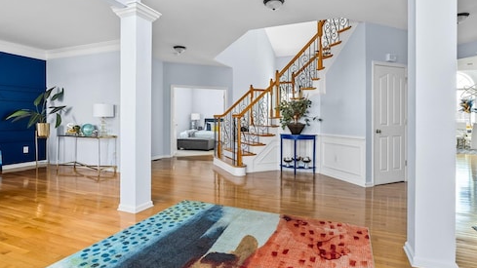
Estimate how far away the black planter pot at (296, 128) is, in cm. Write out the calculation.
Endpoints: (286, 126), (305, 125)
Real span ~ 38.8 cm
Span in the image = sqrt((305 - 286)**2 + (126 - 125)**2) = 19 px
Focal length ~ 260 px
Distance from the camera = focal length * real span / span in the image = 260 * 38.8 / 19 = 530.9 cm
